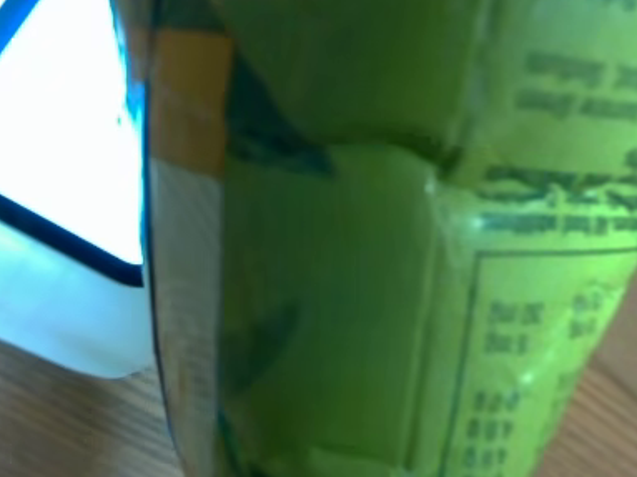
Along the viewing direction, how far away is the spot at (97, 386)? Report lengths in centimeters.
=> 19.8 centimeters
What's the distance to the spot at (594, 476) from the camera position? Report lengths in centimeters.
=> 32.8 centimeters
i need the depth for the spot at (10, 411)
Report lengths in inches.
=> 7.2 inches
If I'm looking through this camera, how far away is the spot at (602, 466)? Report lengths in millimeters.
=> 333 millimeters
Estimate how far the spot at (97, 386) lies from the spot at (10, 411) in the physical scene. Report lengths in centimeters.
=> 2.8 centimeters
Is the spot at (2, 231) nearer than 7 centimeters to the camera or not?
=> No
